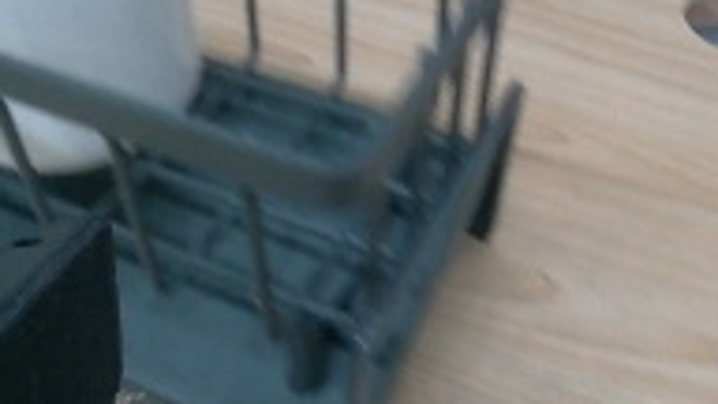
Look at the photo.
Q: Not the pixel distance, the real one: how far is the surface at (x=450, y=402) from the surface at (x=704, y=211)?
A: Approx. 0.107 m
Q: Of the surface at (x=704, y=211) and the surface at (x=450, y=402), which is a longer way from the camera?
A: The surface at (x=704, y=211)
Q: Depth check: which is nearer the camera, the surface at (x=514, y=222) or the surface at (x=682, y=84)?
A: The surface at (x=514, y=222)
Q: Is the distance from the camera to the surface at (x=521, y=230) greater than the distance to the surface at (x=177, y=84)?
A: Yes
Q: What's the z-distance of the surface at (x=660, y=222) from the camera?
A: Approx. 0.247 m
